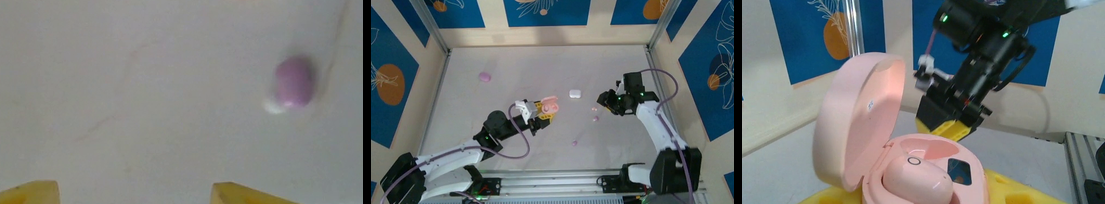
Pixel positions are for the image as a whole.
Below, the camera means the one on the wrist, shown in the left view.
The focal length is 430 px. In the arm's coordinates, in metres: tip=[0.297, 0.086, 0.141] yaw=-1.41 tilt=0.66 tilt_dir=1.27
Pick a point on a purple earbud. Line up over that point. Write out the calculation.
Purple earbud: pixel (292, 81)
Where the gripper would land: (286, 83)
Gap right in the image ≈ 0.002 m
Gap up in the image ≈ 0.002 m
Image right, in the arm's axes = (cos(yaw), sin(yaw)) = (cos(-1.41), sin(-1.41)) = (0.160, -0.987)
Image up, in the arm's axes = (-sin(yaw), cos(yaw)) = (0.987, 0.160)
Move = gap right × image right + gap up × image up = 0.002 × (0.160, -0.987) + 0.002 × (0.987, 0.160) = (0.002, -0.002) m
New position = tip + move = (0.297, 0.086) + (0.002, -0.002) = (0.299, 0.084) m
Distance to move = √(0.002² + (-0.002)²) = 0.003 m
Lined up before the move (within 0.02 m)? 0.003 < 0.02, so yes
